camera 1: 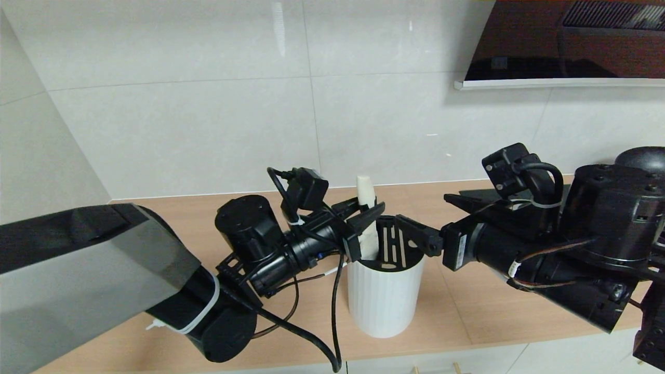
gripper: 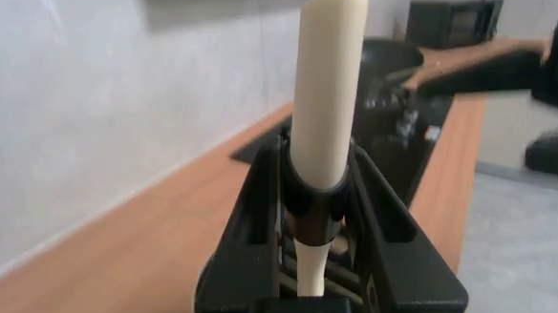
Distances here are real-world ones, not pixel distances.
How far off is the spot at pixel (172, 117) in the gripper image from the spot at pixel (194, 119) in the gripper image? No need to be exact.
3 in
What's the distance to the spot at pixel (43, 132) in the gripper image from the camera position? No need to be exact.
19 in
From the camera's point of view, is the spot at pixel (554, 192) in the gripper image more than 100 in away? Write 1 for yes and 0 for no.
0
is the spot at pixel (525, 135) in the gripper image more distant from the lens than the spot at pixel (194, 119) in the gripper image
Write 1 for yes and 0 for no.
1
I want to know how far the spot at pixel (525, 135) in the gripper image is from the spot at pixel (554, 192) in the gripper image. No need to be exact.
19 in
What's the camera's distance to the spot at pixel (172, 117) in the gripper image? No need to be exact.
27 in
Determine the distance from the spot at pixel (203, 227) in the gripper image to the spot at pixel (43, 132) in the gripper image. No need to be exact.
11 in
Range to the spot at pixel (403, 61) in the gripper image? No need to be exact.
39 in
